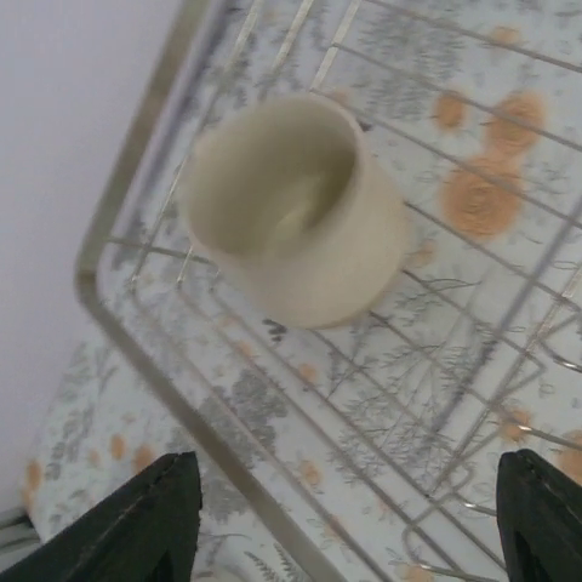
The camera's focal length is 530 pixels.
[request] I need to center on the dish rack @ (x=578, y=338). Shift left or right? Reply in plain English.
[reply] Should be right.
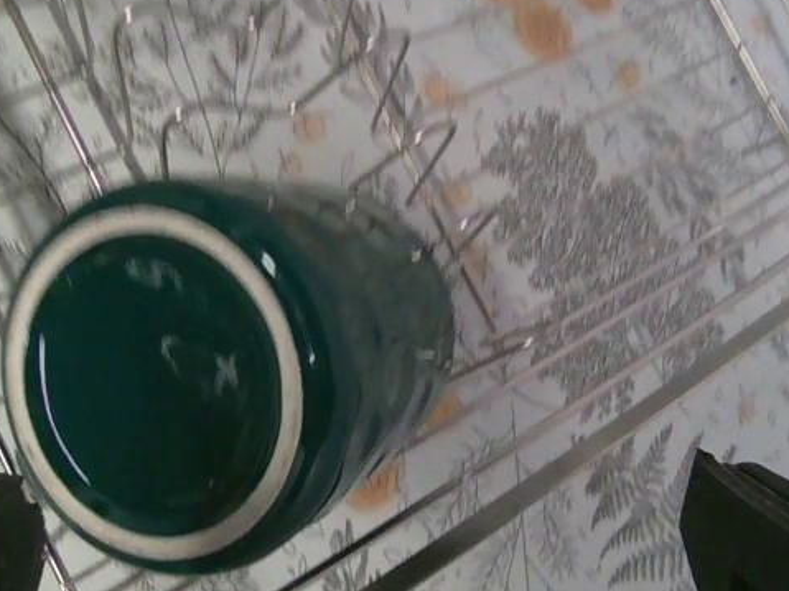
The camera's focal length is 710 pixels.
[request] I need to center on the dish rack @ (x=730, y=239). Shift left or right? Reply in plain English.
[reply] Should be right.
